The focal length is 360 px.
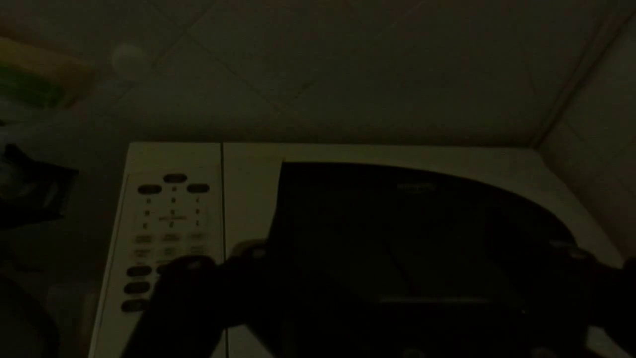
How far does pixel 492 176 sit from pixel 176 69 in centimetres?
35.2

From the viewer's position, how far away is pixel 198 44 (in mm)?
299

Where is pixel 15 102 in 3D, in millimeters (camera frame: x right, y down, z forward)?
(-210, -54, 252)

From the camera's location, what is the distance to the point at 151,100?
331 mm

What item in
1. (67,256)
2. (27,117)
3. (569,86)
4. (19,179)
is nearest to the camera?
(27,117)

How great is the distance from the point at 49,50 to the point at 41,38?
0.042ft

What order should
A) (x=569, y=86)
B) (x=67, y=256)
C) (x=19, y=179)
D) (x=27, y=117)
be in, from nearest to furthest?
1. (x=27, y=117)
2. (x=19, y=179)
3. (x=569, y=86)
4. (x=67, y=256)

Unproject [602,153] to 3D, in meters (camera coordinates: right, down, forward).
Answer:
(0.303, -0.029, 0.392)

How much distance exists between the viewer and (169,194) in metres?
0.297

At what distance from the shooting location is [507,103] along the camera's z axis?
1.372 feet

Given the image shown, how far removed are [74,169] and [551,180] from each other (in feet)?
1.750

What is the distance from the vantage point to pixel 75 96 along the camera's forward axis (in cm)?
30.9

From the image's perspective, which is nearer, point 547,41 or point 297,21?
point 297,21

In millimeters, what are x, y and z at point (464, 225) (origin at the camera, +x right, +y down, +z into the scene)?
(146, 46, 369)

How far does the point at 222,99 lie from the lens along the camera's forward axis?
1.129ft

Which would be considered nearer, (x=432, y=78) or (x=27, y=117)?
(x=27, y=117)

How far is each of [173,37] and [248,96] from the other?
8.1cm

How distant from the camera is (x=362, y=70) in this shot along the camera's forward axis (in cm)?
34.8

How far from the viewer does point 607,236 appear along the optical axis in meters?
0.395

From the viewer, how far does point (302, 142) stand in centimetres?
40.7

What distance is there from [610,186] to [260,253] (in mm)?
427

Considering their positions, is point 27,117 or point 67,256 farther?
point 67,256

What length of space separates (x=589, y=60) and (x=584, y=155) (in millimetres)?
103
